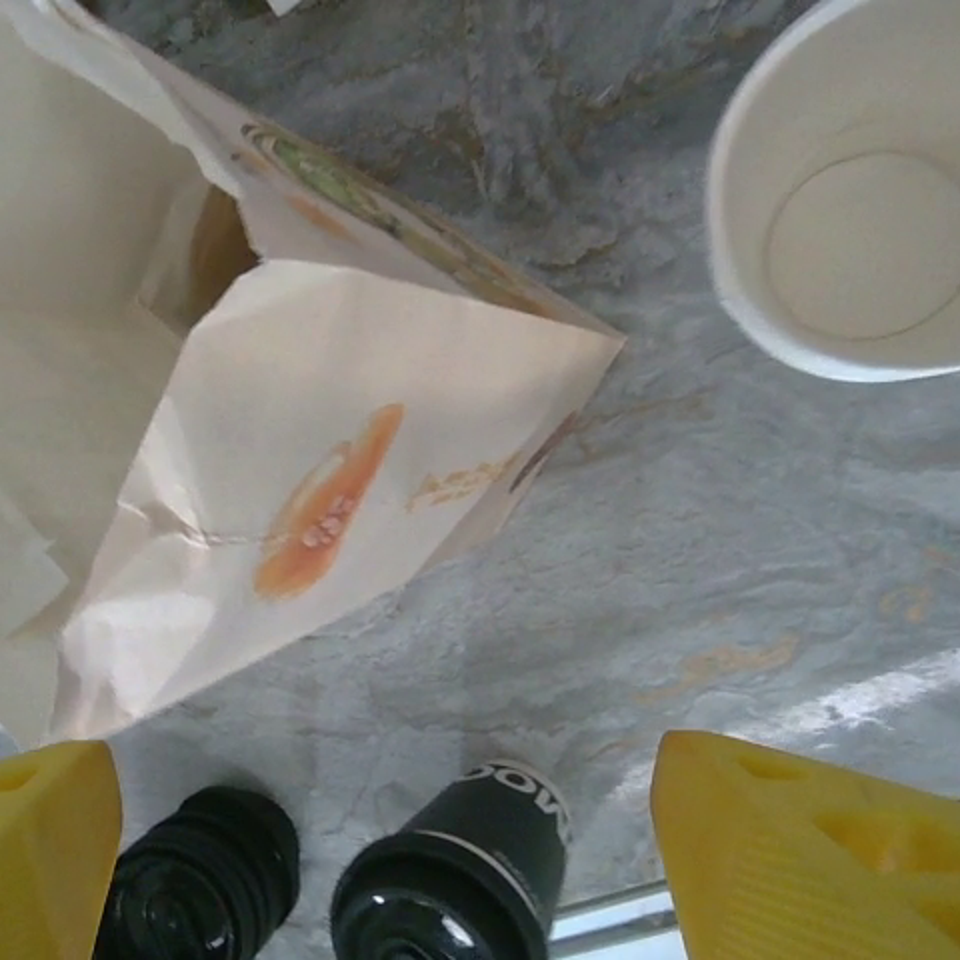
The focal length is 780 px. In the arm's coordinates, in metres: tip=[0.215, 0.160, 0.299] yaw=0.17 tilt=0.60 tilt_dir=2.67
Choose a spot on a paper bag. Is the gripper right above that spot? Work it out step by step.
Paper bag: at (121, 391)
Spot straight below the gripper: (695, 501)
Offset right in the picture ≈ -0.197 m
Offset up in the picture ≈ 0.052 m
Picture right, in the arm's axes = (cos(yaw), sin(yaw)) = (cos(0.17), sin(0.17)) = (0.986, 0.169)
Picture up, in the arm's axes = (-sin(yaw), cos(yaw)) = (-0.169, 0.986)
Move = offset right · picture right + offset up · picture up = -0.197 · (0.986, 0.169) + 0.052 · (-0.169, 0.986) = (-0.203, 0.018) m
Target = tip + move = (0.215, 0.160) + (-0.203, 0.018) = (0.012, 0.178) m
Length of the move = √((-0.203)² + 0.018²) = 0.204 m
Lined up (within 0.02 m)? 0.204 ≥ 0.02, so no
